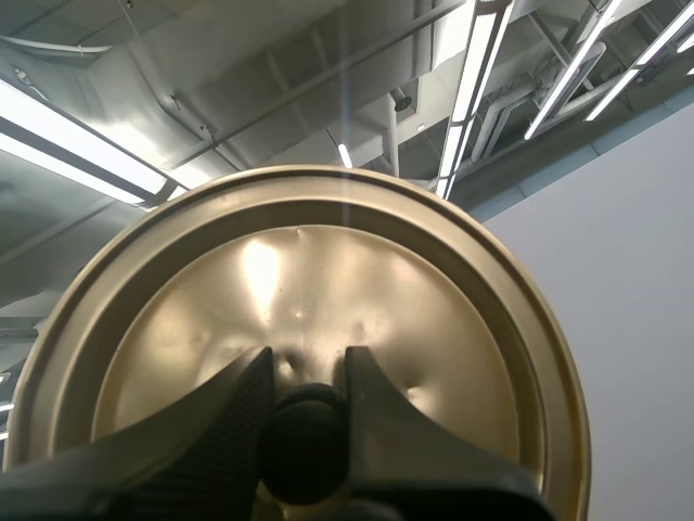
Is point (673,148) farther from the camera than point (325,111), or is it the other way around?
point (325,111)
Give the depth of point (532,170) relative to the camera.
359cm
Guess how far point (268,142) is from the lens.
196cm
If I'm looking through this camera, how far away is point (420,66)?
195cm
i need the depth for point (347,71)
176cm
How much distance separates the camera from point (113,221)?
198cm
